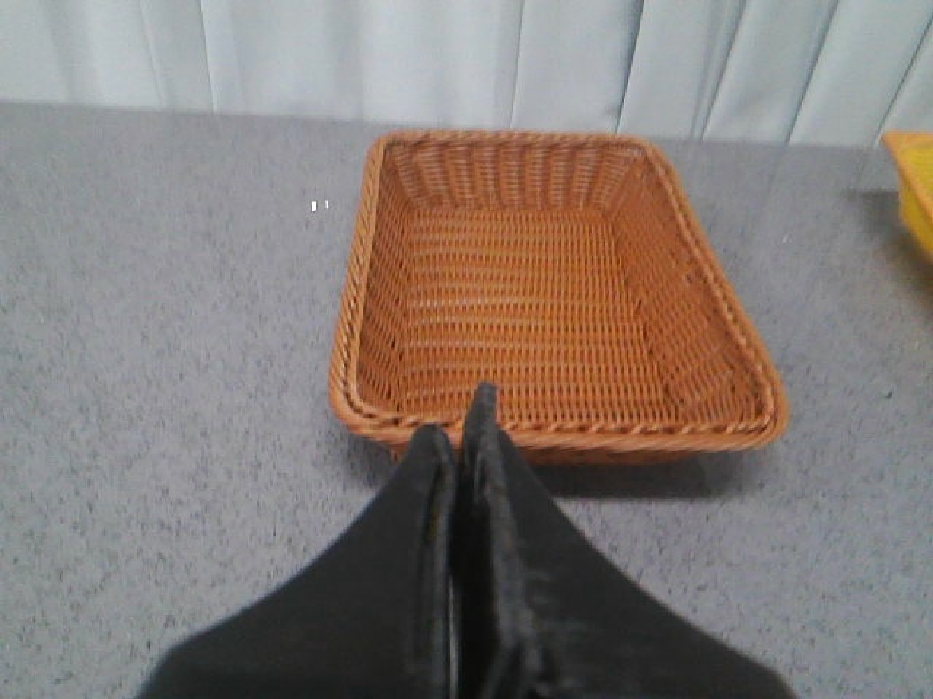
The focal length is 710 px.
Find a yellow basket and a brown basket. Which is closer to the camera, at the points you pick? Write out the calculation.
Yellow basket: pixel (911, 146), depth ~ 62.5 cm
Brown basket: pixel (543, 265), depth ~ 55.5 cm
Depths: 55.5 < 62.5
Answer: brown basket
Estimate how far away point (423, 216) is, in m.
0.605
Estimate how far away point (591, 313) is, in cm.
50.9
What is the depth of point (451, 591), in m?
0.094
